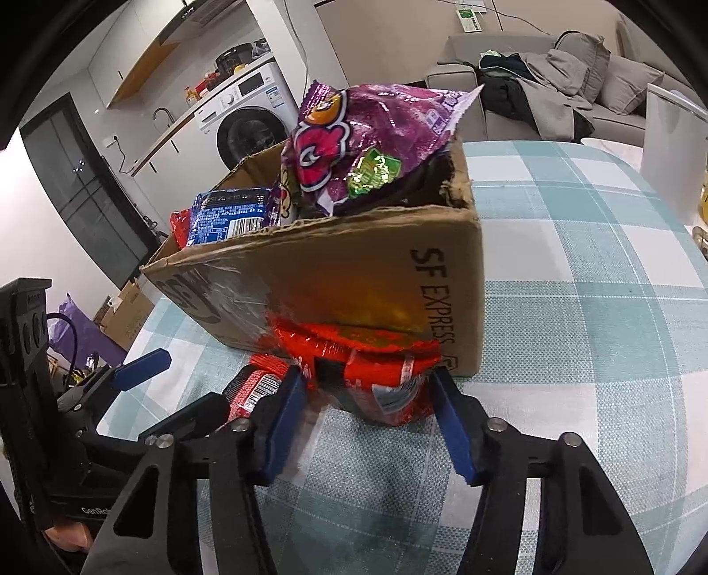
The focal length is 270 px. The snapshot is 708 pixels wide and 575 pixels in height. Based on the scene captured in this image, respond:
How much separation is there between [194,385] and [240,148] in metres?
1.714

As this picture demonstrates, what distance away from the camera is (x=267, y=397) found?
0.310 feet

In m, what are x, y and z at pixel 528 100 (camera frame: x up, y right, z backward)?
(0.801, 0.629, -0.685)

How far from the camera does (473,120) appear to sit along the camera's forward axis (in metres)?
0.874

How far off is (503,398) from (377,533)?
100mm

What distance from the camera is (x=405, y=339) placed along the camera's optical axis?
0.105 meters

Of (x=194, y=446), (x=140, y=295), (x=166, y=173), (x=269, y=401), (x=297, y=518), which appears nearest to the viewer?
(x=194, y=446)

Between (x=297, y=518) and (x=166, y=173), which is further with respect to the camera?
(x=166, y=173)

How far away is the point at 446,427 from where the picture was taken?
92 millimetres

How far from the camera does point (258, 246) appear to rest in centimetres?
9.2

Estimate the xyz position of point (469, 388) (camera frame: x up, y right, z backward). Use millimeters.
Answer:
(-47, 58, -142)

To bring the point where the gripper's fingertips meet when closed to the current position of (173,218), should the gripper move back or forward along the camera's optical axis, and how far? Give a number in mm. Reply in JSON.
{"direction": "forward", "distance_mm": 40}

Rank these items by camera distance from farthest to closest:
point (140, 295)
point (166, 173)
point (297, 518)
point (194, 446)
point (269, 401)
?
1. point (166, 173)
2. point (140, 295)
3. point (297, 518)
4. point (269, 401)
5. point (194, 446)

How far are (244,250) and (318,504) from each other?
13.8 cm

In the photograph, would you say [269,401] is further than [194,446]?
Yes

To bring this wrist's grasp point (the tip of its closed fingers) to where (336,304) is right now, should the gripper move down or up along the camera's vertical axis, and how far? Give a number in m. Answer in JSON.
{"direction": "up", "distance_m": 0.037}

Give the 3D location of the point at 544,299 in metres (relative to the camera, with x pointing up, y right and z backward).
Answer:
(0.004, 0.122, -0.158)

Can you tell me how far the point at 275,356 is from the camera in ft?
0.612

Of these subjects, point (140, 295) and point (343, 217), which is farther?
point (140, 295)

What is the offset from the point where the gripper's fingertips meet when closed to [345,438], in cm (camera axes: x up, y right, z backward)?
(-4.1, -1.4, -1.6)

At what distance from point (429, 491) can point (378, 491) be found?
0.027 meters

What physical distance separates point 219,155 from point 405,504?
204.1 centimetres

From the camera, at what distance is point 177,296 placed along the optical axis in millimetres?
156

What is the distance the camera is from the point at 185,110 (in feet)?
4.978

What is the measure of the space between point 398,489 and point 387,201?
0.135 meters

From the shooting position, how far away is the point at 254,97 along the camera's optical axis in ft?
3.535

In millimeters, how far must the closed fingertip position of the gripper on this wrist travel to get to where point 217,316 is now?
109
